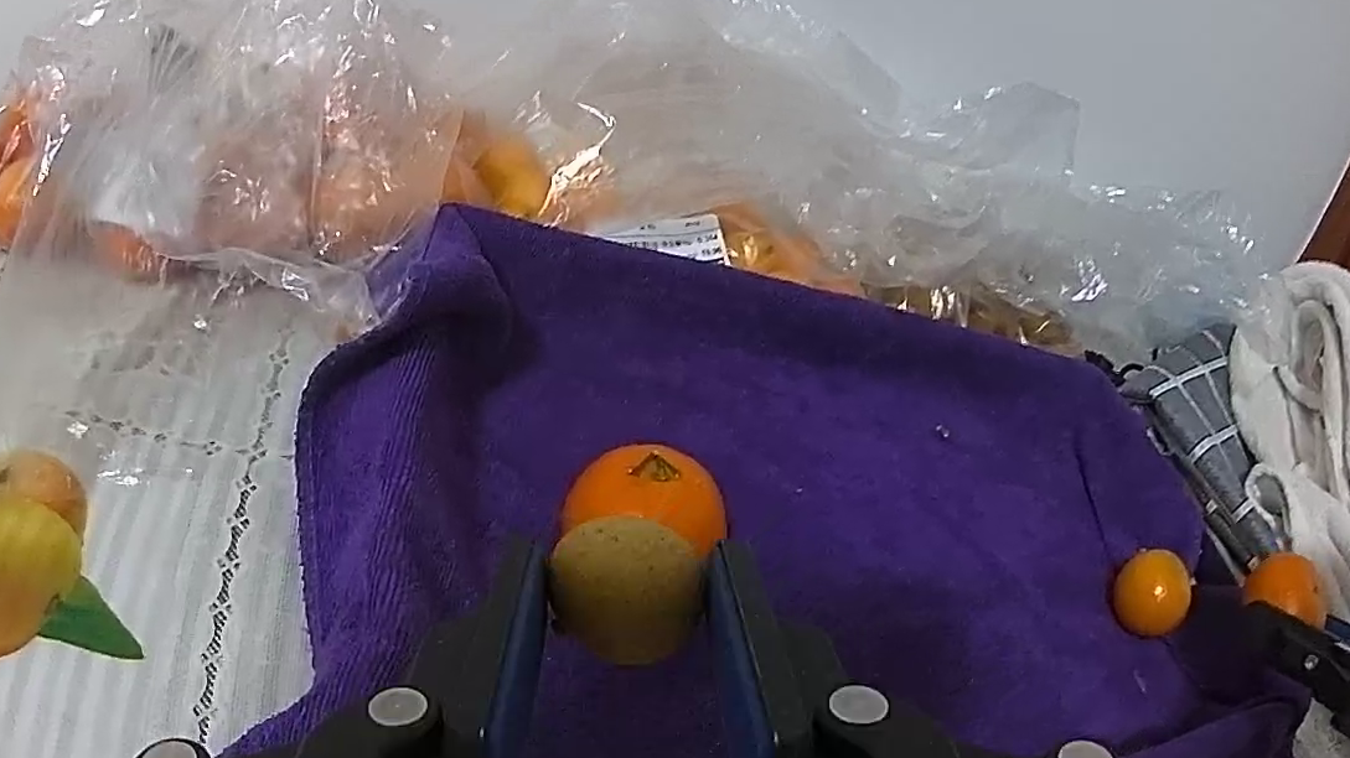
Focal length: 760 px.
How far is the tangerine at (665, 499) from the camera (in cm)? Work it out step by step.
Real size ~ 3.9 cm
Endpoints: (572, 483), (726, 510)
Size in the image = sqrt((726 - 572)**2 + (510 - 483)**2) = 156 px
Depth = focal length * real size / size in the image = 760 * 3.9 / 156 = 19.0 cm
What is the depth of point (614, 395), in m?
0.261
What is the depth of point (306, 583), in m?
0.163
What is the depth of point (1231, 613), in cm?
22.5
